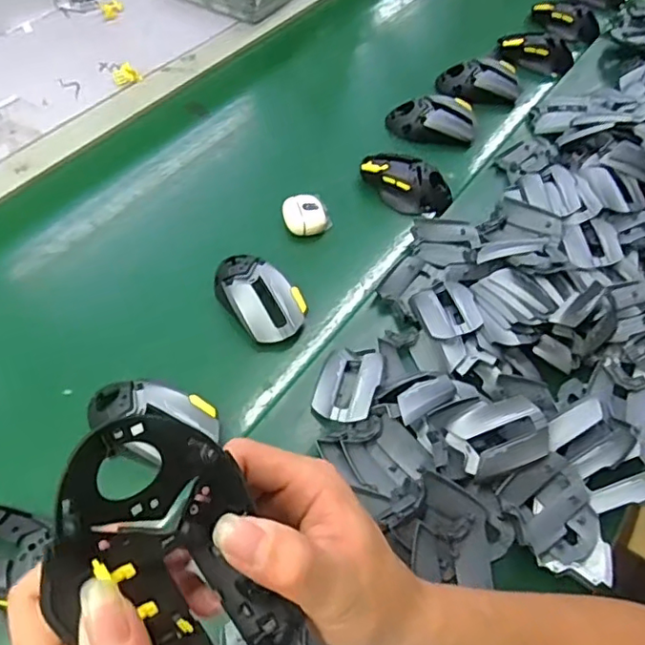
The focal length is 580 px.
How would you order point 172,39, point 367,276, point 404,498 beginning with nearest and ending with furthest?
point 404,498 < point 367,276 < point 172,39

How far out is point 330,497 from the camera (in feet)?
0.86

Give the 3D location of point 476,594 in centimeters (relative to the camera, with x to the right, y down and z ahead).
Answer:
(8.0, 14.1, 30.1)

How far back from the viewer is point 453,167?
2.494 ft

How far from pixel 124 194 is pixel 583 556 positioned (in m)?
0.59

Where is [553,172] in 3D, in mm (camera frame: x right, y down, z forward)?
(270, -176, 679)

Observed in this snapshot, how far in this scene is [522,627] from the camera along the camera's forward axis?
30.3 cm

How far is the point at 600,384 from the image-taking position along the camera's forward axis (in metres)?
0.56

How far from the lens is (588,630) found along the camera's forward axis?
0.32 metres

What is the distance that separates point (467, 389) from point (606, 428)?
12.4 centimetres

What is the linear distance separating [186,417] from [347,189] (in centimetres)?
35.2

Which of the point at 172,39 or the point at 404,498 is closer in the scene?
the point at 404,498

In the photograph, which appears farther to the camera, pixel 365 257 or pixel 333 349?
pixel 365 257

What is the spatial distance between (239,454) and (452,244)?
0.45 meters

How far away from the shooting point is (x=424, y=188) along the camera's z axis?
2.207 ft

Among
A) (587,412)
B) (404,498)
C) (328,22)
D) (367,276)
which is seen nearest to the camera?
(404,498)

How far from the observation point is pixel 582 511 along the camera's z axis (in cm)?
47.6

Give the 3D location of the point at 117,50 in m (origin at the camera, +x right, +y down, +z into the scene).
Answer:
(-0.289, -0.385, 0.822)

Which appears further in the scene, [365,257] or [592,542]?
[365,257]

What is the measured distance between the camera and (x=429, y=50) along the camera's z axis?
1406 mm

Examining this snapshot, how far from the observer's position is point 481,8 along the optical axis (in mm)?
1314

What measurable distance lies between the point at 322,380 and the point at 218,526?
1.035ft

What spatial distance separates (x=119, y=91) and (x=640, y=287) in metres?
0.67
